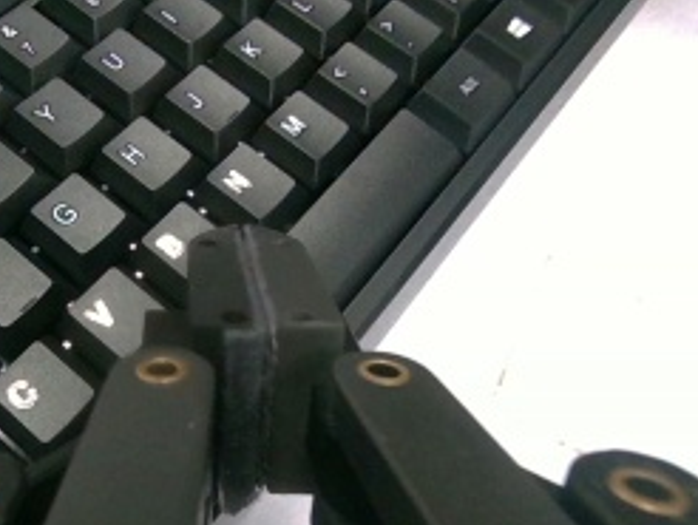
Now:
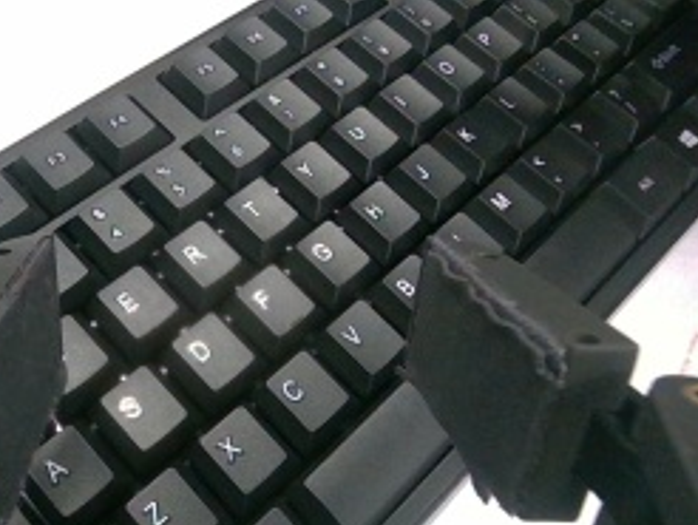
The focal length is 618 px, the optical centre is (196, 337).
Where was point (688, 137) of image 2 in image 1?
[517, 26]
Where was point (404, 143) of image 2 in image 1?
[175, 67]
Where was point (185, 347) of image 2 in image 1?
out of view
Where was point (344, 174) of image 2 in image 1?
[95, 114]
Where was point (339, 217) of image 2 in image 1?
[89, 166]
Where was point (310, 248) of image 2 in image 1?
[49, 210]
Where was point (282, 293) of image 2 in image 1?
[11, 272]
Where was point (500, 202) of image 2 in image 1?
[292, 127]
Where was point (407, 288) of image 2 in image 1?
[172, 245]
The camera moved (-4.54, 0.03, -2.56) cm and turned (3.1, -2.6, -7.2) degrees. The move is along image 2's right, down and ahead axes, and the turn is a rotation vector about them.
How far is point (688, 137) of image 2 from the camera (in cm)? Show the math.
Match in image 1: (517, 26)
Lens distortion: small
Corrected for the turn = (517, 26) rotated by (-3.1, 2.6, 7.2) degrees = (580, 103)
Disparity in x = 580 - 688 = -108 px
Pixels from centre = 580 - 196 = 384 px
Depth = (focal length · move right - pixels from centre · move ahead) / disparity = (618 · (-4.54) - 384 · (-2.56)) / (-108) = (-2805.72 - (-983.04)) / (-108) = -1822.68 / (-108) = 16.9 cm
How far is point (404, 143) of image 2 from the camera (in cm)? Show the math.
Match in image 1: (175, 67)
Lens distortion: small
Corrected for the turn = (175, 67) rotated by (-3.1, 2.6, 7.2) degrees = (234, 107)
Disparity in x = 234 - 404 = -170 px
Pixels from centre = 234 - 196 = 38 px
Depth = (focal length · move right - pixels from centre · move ahead) / disparity = (618 · (-4.54) - 38 · (-2.56)) / (-170) = (-2805.72 - (-97.28)) / (-170) = -2708.44 / (-170) = 15.9 cm
